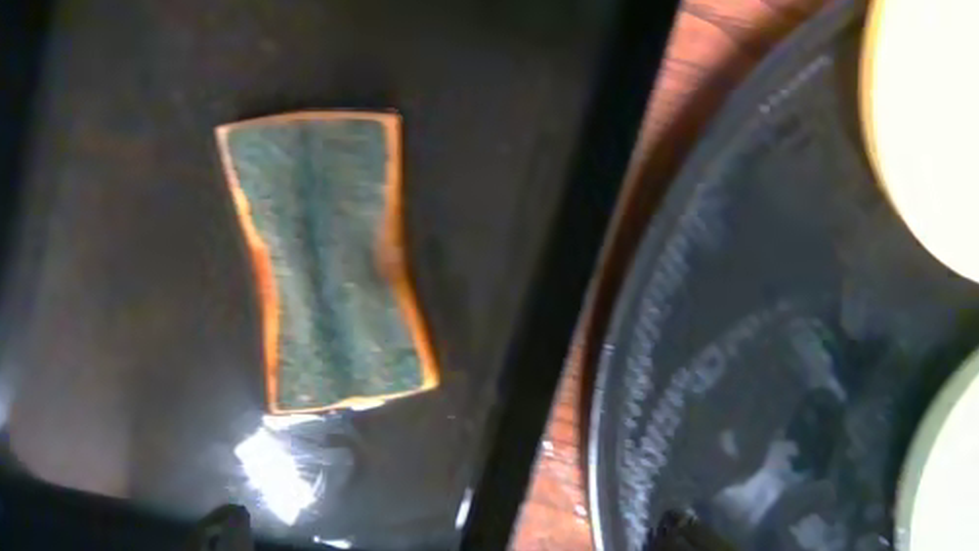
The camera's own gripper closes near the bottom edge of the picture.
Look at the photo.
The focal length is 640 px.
[INFO] the sponge ahead of fingertips along the gripper's pointing direction: 107mm
[INFO] horizontal and vertical fingertip correction for the sponge: 37mm left, 5mm up
